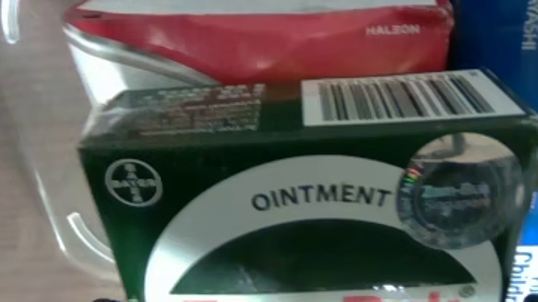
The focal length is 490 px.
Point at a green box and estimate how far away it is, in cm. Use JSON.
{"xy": [313, 202], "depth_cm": 6.8}
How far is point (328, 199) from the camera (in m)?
0.067
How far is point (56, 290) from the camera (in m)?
0.170
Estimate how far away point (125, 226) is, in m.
0.069
